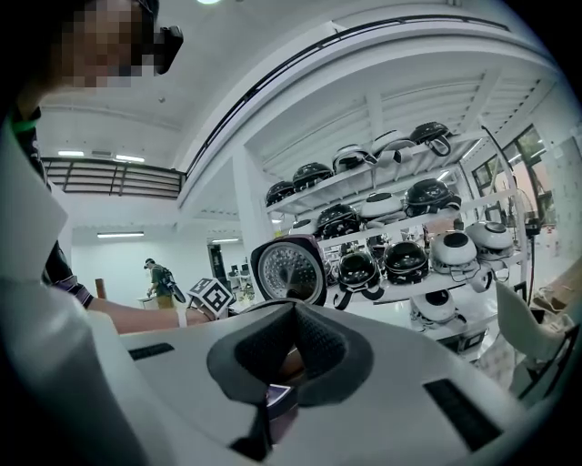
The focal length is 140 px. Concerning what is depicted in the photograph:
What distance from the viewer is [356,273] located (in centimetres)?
95.9

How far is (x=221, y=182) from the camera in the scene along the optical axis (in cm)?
191.1

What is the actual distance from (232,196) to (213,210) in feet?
3.02

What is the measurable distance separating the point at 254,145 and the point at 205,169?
104.9cm

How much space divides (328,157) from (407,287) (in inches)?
94.00

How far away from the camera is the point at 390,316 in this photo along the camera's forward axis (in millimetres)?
1056

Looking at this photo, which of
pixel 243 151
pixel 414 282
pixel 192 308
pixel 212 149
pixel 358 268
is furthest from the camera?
pixel 212 149

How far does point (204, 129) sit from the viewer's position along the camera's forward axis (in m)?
2.91

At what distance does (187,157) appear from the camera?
3.65 meters

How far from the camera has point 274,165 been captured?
7.245 feet

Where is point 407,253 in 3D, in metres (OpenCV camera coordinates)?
(0.791, 0.105, 0.795)

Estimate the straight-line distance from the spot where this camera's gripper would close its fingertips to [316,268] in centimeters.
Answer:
30.5

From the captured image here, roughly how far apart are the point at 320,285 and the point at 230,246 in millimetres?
7138

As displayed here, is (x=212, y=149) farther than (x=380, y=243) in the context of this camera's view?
No

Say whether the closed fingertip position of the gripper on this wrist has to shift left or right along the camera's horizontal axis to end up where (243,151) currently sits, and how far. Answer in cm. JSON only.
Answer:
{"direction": "left", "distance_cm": 54.8}

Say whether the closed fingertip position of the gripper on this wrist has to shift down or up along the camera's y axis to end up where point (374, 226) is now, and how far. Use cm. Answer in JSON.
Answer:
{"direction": "up", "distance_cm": 13.1}

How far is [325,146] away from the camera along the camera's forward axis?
1.98 metres

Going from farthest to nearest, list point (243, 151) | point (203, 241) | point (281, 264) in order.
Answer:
1. point (203, 241)
2. point (243, 151)
3. point (281, 264)

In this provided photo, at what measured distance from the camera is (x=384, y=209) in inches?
30.12

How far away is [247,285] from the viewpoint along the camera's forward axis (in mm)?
5796

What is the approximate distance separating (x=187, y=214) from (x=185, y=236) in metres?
1.66

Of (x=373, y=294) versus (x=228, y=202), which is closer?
(x=373, y=294)

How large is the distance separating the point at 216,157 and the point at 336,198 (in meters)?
1.70

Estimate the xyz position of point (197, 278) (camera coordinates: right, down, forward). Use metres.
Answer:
(-3.075, 1.263, 3.764)

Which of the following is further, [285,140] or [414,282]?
[285,140]

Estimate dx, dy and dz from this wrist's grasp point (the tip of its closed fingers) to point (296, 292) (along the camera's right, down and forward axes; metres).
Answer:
(0.016, 0.131, 0.341)

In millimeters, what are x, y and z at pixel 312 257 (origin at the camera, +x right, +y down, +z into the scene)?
(53, 55, 398)
